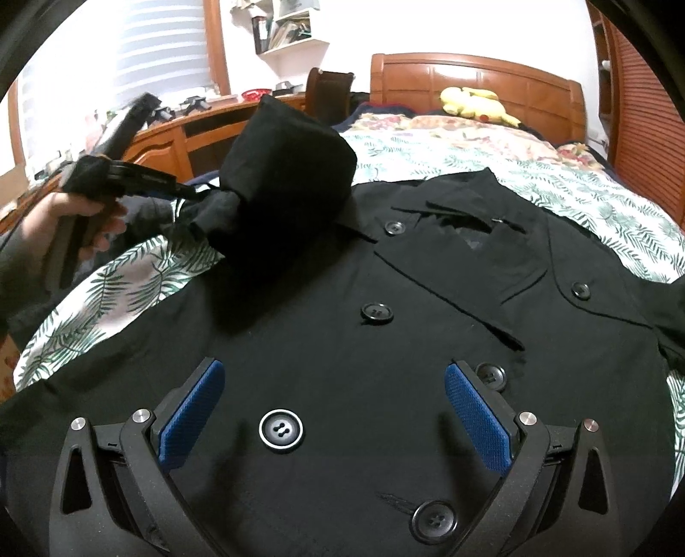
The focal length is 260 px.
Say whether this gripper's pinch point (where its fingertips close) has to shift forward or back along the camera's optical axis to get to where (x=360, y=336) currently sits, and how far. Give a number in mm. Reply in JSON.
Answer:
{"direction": "forward", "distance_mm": 40}

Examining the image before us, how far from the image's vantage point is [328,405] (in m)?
0.132

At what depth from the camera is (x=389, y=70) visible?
130.0 centimetres

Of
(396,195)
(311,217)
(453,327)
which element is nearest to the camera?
(453,327)

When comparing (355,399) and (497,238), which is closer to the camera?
(355,399)

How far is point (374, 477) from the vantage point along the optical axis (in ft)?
0.323

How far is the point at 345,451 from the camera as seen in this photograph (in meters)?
0.111

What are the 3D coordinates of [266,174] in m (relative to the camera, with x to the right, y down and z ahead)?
(-0.053, -0.086, 0.188)

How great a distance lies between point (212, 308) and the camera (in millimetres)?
192

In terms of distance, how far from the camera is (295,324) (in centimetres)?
17.9

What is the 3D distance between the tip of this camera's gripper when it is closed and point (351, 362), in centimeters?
2.9

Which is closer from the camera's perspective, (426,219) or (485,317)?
(485,317)

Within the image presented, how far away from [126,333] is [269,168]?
0.176 m

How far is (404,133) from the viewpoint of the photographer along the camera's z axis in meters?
0.931

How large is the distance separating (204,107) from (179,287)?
1.403 m

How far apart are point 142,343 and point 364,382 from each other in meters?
0.166

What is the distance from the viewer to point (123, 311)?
0.725 ft

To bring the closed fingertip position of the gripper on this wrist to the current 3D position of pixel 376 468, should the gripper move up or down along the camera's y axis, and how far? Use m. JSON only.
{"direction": "down", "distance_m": 0.050}

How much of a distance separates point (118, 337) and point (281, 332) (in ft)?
0.453

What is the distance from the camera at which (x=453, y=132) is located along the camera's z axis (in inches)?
40.01

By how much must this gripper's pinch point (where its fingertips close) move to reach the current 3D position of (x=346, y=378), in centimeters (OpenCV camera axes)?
(0.5, 1.7, 1.7)

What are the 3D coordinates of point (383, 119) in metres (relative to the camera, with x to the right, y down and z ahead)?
(0.263, -0.906, 1.223)

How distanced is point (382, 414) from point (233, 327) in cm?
11.7

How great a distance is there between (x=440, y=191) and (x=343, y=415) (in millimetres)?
315

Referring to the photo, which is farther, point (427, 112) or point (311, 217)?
point (427, 112)

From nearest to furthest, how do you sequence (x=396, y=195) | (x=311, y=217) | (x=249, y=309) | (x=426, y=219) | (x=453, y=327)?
1. (x=453, y=327)
2. (x=249, y=309)
3. (x=311, y=217)
4. (x=426, y=219)
5. (x=396, y=195)

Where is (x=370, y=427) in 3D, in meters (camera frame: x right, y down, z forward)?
(0.018, 0.073, 0.120)
